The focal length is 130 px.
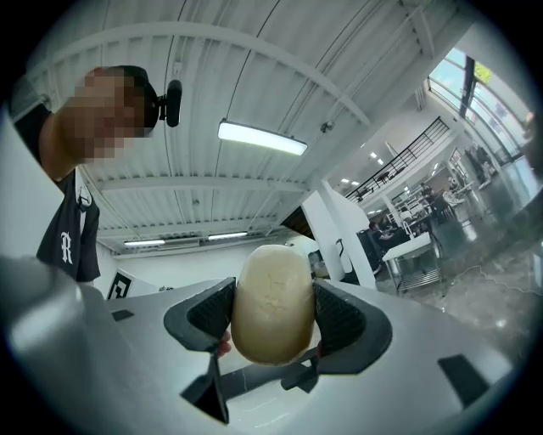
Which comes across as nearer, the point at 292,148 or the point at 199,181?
the point at 292,148

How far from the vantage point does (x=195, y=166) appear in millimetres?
1682

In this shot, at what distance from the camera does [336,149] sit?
221.8 centimetres

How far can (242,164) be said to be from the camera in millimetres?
1972

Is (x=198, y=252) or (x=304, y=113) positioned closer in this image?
(x=304, y=113)

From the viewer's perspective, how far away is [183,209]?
243.9 cm

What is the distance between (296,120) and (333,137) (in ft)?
2.836

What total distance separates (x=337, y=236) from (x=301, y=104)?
3.039 metres

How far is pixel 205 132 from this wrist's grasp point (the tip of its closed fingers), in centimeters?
180.3

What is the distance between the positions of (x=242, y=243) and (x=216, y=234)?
138.9cm

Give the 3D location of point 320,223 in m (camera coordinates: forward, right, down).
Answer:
(3.249, 1.276, 0.187)

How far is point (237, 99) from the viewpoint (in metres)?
1.087

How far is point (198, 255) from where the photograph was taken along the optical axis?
395.1 centimetres

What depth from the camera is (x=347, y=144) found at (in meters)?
2.010

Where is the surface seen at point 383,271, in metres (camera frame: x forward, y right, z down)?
(2.061, 2.325, 1.142)

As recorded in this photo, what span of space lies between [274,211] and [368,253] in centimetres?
278.3

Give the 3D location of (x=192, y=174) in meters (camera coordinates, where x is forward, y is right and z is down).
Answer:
(1.788, -1.257, -0.667)

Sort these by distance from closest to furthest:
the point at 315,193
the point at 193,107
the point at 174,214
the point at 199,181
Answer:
1. the point at 193,107
2. the point at 199,181
3. the point at 174,214
4. the point at 315,193

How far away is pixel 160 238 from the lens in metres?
3.047

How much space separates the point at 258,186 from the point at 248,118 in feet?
3.971

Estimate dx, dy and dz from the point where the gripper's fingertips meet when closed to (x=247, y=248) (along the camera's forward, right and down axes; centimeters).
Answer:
(471.2, -93.4, 117.1)

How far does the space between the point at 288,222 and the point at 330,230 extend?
169.0cm

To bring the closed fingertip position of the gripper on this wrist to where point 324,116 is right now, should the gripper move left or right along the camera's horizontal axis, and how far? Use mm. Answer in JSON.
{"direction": "right", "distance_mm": 787}

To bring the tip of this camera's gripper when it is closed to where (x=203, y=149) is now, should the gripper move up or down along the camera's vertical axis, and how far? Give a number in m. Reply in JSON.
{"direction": "up", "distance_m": 0.956}

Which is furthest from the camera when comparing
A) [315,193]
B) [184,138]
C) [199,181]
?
[315,193]

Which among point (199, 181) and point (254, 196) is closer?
point (199, 181)

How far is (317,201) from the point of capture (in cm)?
354.7
